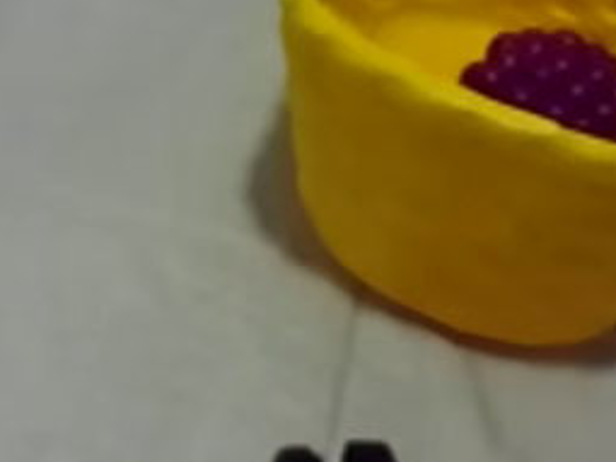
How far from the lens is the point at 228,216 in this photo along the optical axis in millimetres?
349

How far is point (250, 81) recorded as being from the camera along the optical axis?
1.324 feet

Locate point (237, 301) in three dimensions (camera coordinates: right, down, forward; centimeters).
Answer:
(-2.4, 2.4, 32.4)

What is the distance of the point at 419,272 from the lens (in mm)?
308

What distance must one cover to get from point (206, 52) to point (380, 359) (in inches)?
6.69

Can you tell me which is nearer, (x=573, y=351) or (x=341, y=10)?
(x=573, y=351)

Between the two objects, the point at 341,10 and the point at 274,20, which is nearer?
the point at 341,10

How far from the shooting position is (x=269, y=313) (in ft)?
1.060

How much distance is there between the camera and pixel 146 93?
1.270 feet

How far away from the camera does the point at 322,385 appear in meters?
0.308

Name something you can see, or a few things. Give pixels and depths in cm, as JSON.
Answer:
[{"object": "yellow basket", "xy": [498, 250], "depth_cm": 28.5}]

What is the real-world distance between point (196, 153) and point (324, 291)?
80mm

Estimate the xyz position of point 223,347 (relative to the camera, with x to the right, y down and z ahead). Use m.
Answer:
(-0.028, 0.038, 0.310)

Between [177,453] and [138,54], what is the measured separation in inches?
7.61

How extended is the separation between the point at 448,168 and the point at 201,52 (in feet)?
0.591

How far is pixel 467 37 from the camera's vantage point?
445mm

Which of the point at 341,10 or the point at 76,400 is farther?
the point at 341,10

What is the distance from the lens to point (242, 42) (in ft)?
1.380
